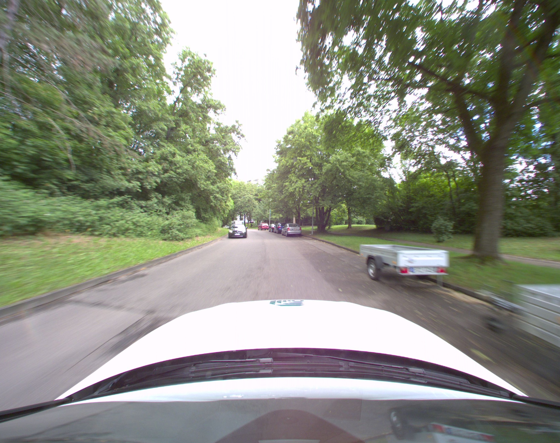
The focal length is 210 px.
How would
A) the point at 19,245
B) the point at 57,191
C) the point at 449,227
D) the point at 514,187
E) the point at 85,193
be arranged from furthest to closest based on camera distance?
the point at 514,187 → the point at 449,227 → the point at 85,193 → the point at 57,191 → the point at 19,245

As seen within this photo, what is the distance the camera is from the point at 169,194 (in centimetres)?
1589

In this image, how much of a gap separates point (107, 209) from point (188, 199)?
8.94 metres

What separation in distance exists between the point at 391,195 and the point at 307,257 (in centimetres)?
1547

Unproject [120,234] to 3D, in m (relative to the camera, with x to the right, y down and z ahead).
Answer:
(-7.49, 0.66, 9.62)

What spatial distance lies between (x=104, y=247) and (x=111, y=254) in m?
0.71

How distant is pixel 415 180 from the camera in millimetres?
23036

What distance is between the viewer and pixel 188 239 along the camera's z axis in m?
15.0

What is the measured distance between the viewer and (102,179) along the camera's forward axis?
38.9 feet

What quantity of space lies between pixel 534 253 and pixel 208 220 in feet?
91.1

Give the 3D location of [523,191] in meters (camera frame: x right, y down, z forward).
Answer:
(18.36, -2.16, 16.08)

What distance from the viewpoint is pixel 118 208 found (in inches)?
474

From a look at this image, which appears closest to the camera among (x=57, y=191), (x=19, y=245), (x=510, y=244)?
(x=19, y=245)

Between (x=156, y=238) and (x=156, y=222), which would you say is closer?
(x=156, y=238)

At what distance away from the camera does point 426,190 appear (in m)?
21.5

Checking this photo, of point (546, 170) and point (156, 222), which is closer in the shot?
point (156, 222)

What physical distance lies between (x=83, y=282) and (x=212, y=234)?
55.9 feet

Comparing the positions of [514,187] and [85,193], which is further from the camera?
[514,187]

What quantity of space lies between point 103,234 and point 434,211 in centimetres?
2323

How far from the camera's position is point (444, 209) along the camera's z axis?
1815 centimetres

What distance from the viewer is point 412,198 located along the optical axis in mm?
24025

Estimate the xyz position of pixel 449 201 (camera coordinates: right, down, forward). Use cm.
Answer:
(1387, -152, 1760)

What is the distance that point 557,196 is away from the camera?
12439mm
